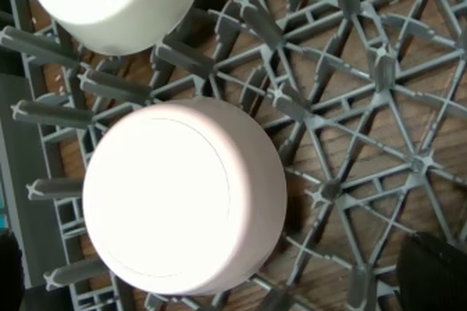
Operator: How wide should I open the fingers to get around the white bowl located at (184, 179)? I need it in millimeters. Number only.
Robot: 110
